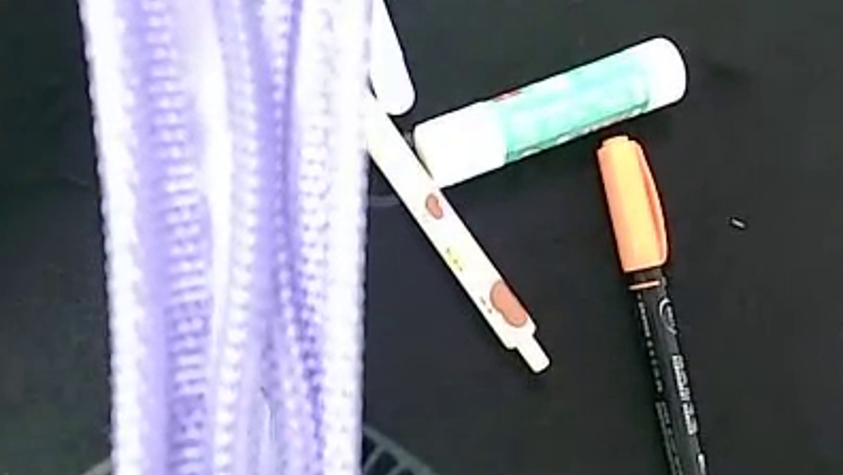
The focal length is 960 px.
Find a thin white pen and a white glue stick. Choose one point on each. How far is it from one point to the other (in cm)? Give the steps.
Thin white pen: at (458, 237), depth ≈ 28.4 cm
White glue stick: at (556, 111), depth ≈ 27.9 cm
Gap across the image ≈ 4.5 cm
Depth gap = 28.4 - 27.9 = 0.5 cm
Total distance = sqrt(gap across the image^2 + depth gap^2) = sqrt(4.5^2 + 0.5^2) = 4.5 cm
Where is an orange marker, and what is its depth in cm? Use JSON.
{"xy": [667, 369], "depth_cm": 28.9}
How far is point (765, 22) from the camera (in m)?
0.301
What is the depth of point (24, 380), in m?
0.273
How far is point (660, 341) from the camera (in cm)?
28.9
